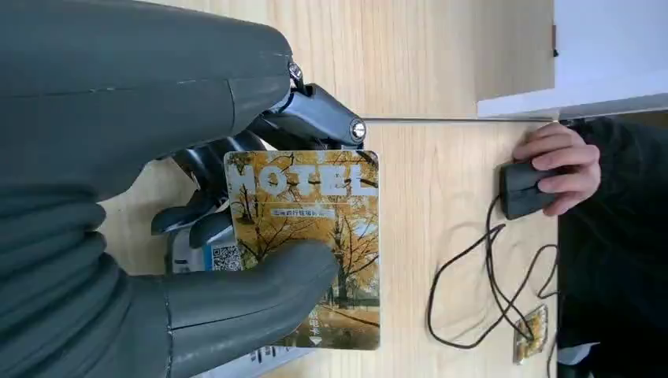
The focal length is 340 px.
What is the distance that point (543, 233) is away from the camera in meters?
0.430

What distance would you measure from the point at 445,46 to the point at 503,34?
0.333 feet

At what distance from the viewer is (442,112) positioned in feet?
0.936

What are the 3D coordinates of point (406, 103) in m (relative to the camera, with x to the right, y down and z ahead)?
(0.051, -0.066, 0.258)

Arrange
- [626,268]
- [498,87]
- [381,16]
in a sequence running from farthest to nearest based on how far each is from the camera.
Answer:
[626,268], [498,87], [381,16]

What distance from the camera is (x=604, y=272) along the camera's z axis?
2.060ft

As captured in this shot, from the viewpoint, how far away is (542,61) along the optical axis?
39.6 cm

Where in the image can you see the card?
[302,225]

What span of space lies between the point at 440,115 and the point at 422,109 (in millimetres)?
24

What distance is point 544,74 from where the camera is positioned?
40.2cm

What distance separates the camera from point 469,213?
31.9 centimetres

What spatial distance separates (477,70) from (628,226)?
19.40 inches

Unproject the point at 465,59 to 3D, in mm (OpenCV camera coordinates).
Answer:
(112, -117, 300)

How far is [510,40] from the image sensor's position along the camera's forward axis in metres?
0.347

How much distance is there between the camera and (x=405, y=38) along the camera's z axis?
0.827 ft

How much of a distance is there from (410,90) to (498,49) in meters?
0.142

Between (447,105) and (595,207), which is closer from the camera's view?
(447,105)

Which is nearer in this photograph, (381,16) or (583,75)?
(381,16)
